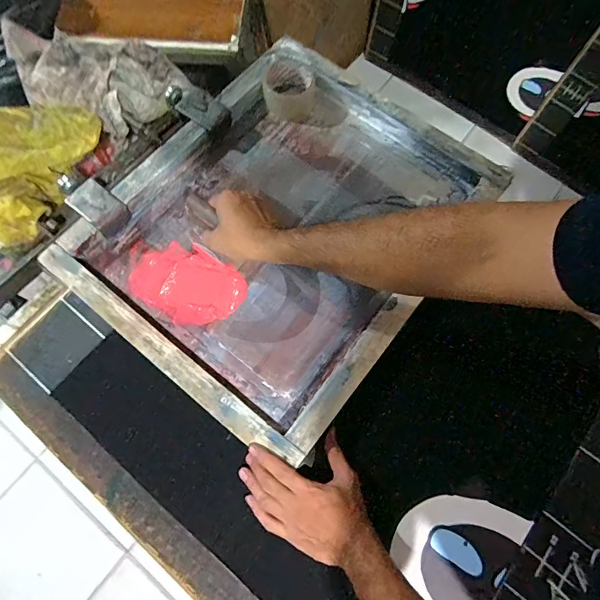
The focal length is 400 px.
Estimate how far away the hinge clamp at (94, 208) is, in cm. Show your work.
Endpoints: (75, 187), (122, 227)
True size ≈ 9.5 cm
Apparent size = sqrt((122 - 75)^2 + (227 - 187)^2) = 62 px
Distance from the camera = focal length * true size / apparent size = 400 * 9.5 / 62 = 61.3 cm
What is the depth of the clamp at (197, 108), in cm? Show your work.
Endpoints: (168, 86), (226, 124)
True size ≈ 11.8 cm
Apparent size = sqrt((226 - 168)^2 + (124 - 86)^2) = 69 px
Distance from the camera = focal length * true size / apparent size = 400 * 11.8 / 69 = 68.4 cm
